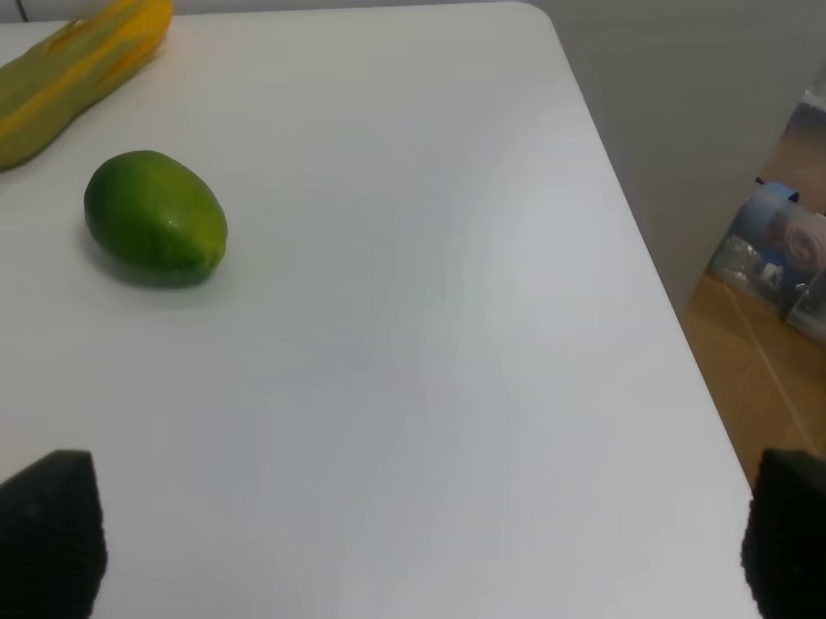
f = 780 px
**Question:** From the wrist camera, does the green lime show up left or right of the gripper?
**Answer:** Left.

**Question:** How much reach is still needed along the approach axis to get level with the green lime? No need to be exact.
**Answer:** 0.31 m.

